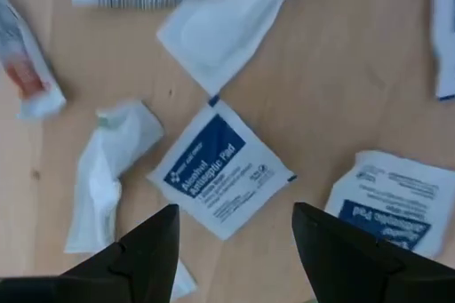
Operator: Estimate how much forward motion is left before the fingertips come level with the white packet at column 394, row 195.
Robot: 0.014 metres
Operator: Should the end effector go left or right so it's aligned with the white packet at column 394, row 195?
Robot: Right
